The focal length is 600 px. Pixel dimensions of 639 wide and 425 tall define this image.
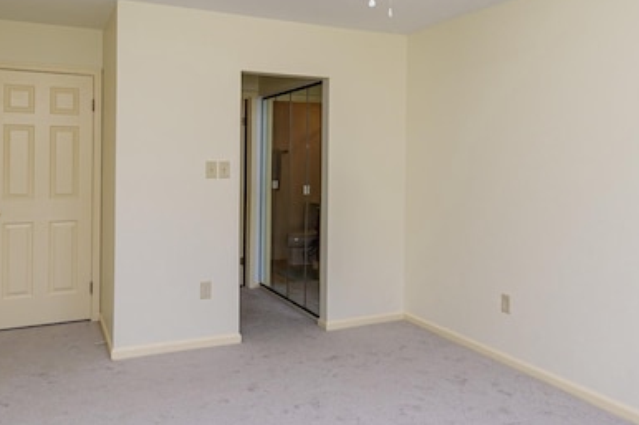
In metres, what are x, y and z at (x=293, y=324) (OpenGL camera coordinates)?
(-0.19, -0.89, -4.89)

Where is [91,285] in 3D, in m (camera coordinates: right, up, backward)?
(-1.81, -0.57, -5.11)

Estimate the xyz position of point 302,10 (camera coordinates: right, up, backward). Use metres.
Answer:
(-0.11, 1.38, -4.05)

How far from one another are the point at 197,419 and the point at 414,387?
1.20m

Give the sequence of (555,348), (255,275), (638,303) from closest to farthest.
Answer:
(638,303) < (555,348) < (255,275)

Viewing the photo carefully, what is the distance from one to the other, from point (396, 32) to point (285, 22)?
0.92m

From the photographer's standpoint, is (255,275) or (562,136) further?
(255,275)

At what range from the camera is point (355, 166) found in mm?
4726

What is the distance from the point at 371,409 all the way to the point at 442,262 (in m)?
1.56

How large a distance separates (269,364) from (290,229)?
191 cm

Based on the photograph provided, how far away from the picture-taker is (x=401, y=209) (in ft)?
16.1

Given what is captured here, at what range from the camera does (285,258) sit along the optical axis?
5.83 meters

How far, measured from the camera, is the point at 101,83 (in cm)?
498

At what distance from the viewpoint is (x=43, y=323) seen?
5.00 m

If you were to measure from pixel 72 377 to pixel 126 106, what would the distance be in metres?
1.69

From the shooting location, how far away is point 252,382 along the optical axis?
11.9 ft

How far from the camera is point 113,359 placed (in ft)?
13.4

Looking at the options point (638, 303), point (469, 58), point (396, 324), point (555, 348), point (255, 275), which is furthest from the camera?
point (255, 275)

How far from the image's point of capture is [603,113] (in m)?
3.03

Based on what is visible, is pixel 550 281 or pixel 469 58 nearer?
pixel 550 281

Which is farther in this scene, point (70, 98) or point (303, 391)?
point (70, 98)

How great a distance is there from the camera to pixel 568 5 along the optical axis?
321 centimetres

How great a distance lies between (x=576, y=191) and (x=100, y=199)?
3.66 metres
